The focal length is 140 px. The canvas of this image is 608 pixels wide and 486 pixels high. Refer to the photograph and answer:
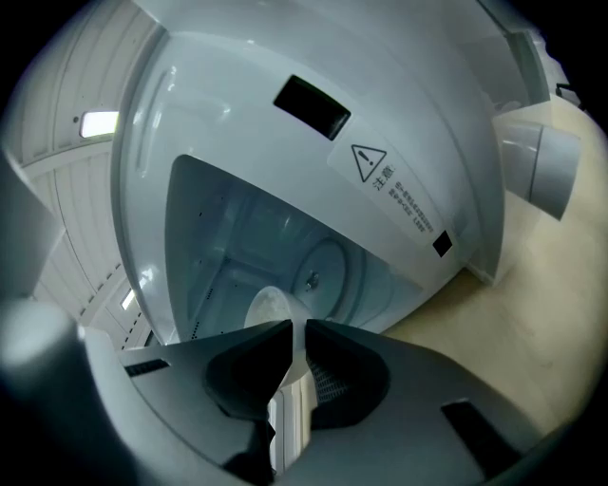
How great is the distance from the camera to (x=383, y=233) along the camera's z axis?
0.067 m

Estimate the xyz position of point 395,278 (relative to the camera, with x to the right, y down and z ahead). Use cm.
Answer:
(9.6, 2.9, 13.0)

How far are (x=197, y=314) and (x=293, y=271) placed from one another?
0.233 meters

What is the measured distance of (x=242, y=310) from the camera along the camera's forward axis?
298 millimetres

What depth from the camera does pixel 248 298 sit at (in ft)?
1.094

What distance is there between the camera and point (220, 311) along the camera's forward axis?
10.41 inches

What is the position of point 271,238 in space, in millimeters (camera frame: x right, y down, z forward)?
(-77, -29, 363)

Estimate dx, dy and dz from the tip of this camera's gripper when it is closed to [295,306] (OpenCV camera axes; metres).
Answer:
(0.003, -0.006, 0.010)

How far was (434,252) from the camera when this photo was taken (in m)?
0.078

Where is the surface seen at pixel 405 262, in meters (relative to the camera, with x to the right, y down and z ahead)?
(0.068, 0.008, 0.082)

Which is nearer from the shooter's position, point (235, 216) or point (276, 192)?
point (276, 192)

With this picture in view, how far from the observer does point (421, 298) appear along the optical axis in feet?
0.366

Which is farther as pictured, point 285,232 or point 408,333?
point 285,232

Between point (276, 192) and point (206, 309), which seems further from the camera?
point (206, 309)

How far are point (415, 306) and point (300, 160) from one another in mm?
159

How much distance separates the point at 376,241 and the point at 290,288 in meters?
0.297

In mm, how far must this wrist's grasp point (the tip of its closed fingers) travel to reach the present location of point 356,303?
91

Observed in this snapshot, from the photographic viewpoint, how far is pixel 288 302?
11.8cm

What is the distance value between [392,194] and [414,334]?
0.163 m

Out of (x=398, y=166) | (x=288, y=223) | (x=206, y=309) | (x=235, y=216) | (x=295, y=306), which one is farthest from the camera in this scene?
(x=288, y=223)

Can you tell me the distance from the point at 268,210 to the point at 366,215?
294 mm

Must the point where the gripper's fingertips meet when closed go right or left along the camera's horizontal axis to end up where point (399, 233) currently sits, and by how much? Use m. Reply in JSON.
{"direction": "right", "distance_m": 0.059}

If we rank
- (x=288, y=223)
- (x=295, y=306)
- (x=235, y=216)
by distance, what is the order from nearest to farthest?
(x=295, y=306)
(x=235, y=216)
(x=288, y=223)

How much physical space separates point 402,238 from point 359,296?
0.364ft

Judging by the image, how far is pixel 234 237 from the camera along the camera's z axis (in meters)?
0.344

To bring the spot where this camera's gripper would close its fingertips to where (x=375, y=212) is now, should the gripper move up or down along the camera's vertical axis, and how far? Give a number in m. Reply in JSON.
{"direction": "up", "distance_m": 0.070}

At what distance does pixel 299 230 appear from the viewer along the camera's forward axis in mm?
354
